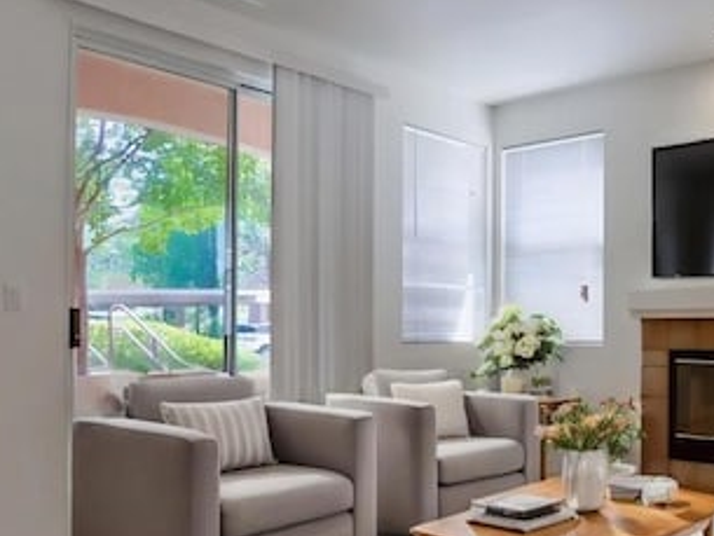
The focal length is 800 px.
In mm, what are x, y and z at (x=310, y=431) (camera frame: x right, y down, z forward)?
(-188, 705, 3471)

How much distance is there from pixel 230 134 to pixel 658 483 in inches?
120

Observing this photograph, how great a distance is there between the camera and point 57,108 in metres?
4.02

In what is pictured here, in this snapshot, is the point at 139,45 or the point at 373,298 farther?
the point at 373,298

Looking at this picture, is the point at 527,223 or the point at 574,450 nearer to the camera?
the point at 574,450

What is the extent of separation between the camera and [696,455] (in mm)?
4699

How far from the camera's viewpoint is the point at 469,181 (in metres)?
6.00

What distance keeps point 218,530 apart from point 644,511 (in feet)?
4.89

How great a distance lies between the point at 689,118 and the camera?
16.3 feet

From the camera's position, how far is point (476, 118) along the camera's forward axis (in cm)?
606

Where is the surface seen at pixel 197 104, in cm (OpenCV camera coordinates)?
(-83, -88, 464)

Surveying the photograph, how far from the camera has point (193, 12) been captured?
4468 millimetres

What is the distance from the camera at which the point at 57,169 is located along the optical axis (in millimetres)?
4009

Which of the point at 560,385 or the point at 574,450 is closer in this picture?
the point at 574,450

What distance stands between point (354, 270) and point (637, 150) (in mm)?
2070

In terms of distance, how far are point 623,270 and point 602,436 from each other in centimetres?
278

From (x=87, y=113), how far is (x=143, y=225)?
59 centimetres

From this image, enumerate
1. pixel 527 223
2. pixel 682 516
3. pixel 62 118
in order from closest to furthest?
pixel 682 516
pixel 62 118
pixel 527 223

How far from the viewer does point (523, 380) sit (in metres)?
5.25

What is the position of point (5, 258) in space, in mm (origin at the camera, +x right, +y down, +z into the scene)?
(-1491, -26, 3834)

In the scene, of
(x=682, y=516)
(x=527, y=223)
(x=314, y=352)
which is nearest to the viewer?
(x=682, y=516)

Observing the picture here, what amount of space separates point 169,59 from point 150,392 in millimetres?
1841

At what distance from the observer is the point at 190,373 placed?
3.90 meters
